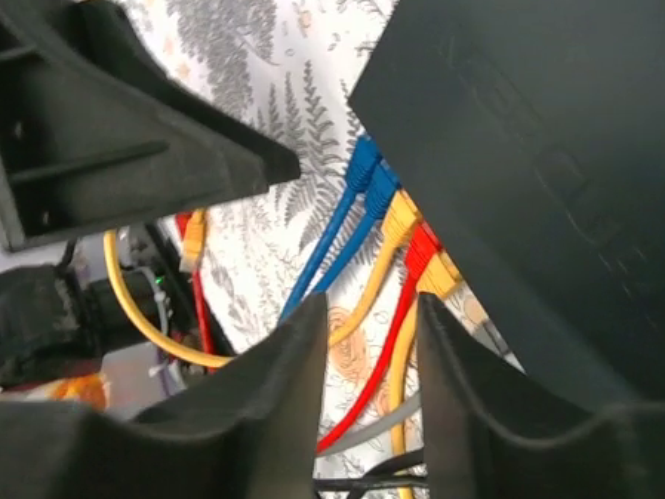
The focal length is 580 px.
| the point at <57, 28> camera depth | 23.9 cm |
| the point at <165, 240> camera depth | 51.4 cm |
| the point at <136, 234> → the point at <443, 327> length | 46.9 cm |
| the point at <399, 400> depth estimate | 25.9 cm |
| the point at <70, 316> or the point at <443, 327> in front | The point at <443, 327> |
| measured depth of the point at <136, 234> | 53.7 cm |
